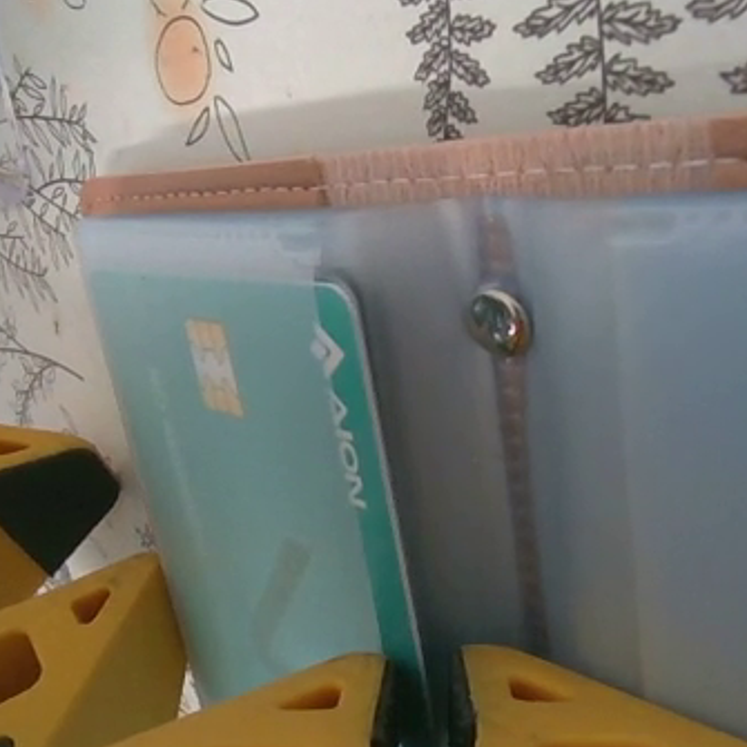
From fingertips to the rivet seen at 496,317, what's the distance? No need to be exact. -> Around 4cm to the rivet seen at 496,317.
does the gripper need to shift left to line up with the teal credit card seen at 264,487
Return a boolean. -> True
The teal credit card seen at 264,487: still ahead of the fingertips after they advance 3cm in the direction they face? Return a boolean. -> False
